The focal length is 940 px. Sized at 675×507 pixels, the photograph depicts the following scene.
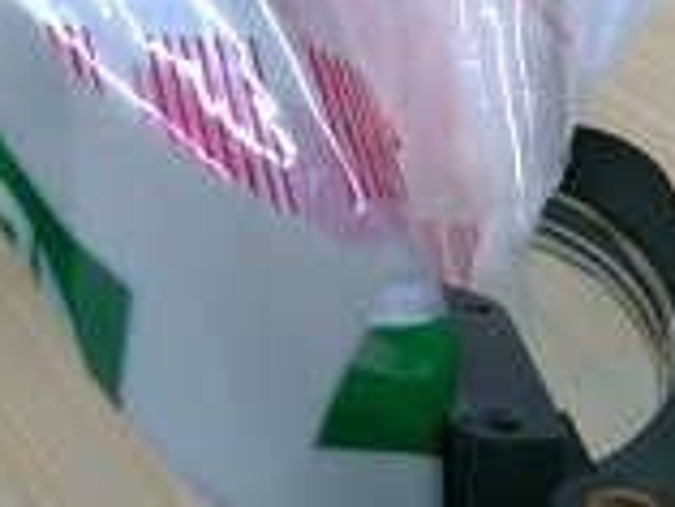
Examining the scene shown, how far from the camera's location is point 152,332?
6.5 centimetres

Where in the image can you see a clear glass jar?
(625,268)

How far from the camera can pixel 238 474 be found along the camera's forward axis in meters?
0.07

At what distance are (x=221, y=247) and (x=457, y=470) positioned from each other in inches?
1.07

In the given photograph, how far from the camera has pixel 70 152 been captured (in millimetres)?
63

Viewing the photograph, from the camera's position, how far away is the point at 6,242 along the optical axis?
0.842 ft

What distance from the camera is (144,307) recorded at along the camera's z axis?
0.212ft

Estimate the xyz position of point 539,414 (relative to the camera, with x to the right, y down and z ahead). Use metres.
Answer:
(0.017, 0.013, 0.077)

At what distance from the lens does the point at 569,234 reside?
142 millimetres

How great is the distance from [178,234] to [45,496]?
0.514 feet

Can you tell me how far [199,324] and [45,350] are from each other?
0.18 metres

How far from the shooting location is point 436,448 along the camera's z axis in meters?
0.08

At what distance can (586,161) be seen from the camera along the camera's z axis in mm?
149

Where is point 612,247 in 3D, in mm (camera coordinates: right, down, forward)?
(39, -1, 132)

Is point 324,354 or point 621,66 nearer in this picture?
point 324,354

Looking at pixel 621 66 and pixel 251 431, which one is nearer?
pixel 251 431
